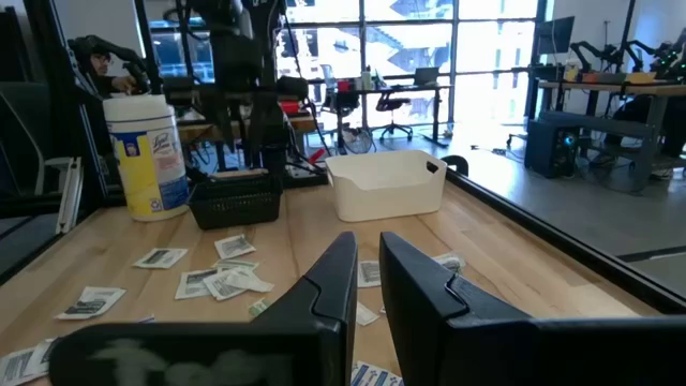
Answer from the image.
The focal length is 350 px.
Prompt: Could you estimate how far the surface at (491, 213) is from the camera in metres? Digits only.
Response: 0.58

Prompt: distance from camera to the surface at (645, 74) in metres? Digits only.
Response: 2.27

Prompt: If I'm looking through this camera, how far away is the surface at (279, 178) in metres? Digits only.
Response: 0.64

Prompt: Which lies at the greater depth: the surface at (234, 295) or the surface at (610, 85)?
Response: surface at (610, 85)

Prompt: Which is the far one, the surface at (595, 211) or the surface at (533, 150)?
Response: surface at (533, 150)

Prompt: Could you work out the distance between the surface at (595, 211) and the surface at (533, 150) in metres? Digits only.
Response: 0.93

Prompt: If you stretched a string from the surface at (279, 178) straight to the surface at (234, 295), how long would it be in metres? Digits only.
Response: 0.28

